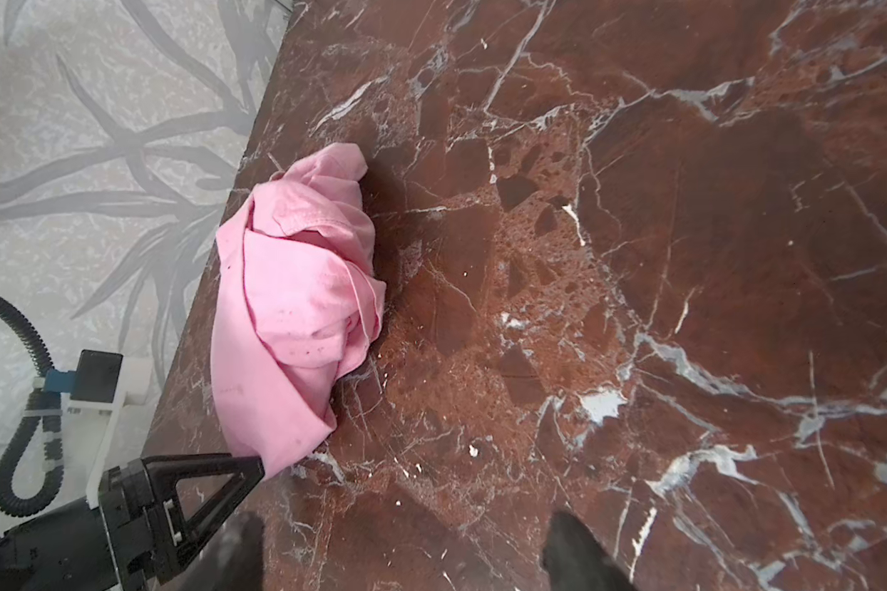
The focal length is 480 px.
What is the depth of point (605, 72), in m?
0.28
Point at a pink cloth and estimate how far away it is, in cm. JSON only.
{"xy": [299, 298], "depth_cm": 32.8}
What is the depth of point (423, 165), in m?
0.38
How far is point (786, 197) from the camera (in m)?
0.20
